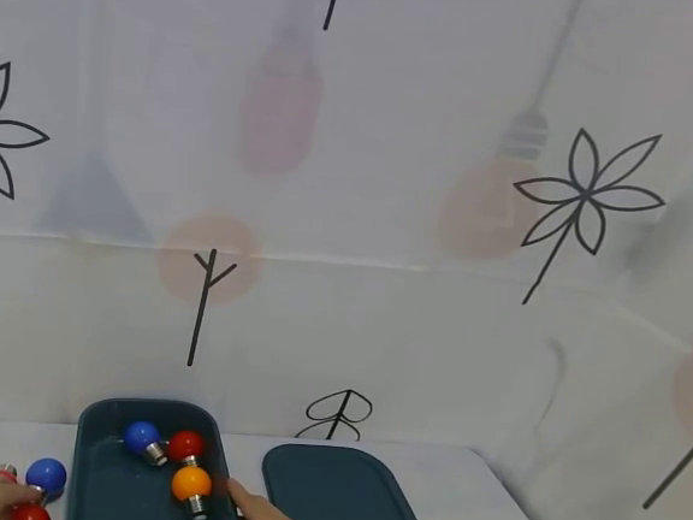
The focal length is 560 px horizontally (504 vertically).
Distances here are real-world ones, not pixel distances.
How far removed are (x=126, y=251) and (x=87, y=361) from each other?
0.567 feet

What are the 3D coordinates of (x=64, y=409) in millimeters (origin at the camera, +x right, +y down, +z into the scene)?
(-350, 212, 647)

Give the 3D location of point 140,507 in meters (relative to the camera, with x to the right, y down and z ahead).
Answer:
(-0.214, 0.298, 0.563)

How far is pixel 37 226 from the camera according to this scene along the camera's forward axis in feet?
1.735

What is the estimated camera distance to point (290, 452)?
718 mm

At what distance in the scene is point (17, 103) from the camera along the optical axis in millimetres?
478

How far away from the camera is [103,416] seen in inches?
23.55

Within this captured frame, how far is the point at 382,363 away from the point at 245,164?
1.086 ft

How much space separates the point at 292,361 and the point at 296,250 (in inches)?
6.54

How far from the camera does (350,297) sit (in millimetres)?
681

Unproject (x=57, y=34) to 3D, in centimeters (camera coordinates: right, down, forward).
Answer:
(-24.7, -22.3, 46.3)

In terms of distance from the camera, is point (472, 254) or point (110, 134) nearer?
point (110, 134)

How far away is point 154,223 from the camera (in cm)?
56.8

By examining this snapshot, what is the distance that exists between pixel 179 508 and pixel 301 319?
10.82 inches

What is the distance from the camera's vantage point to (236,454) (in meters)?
0.688

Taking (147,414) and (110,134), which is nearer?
(110,134)

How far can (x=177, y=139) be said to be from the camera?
0.539 metres

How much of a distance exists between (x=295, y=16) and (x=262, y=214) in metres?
0.203

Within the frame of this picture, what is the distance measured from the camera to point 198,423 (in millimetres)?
637

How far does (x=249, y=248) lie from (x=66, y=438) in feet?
1.215
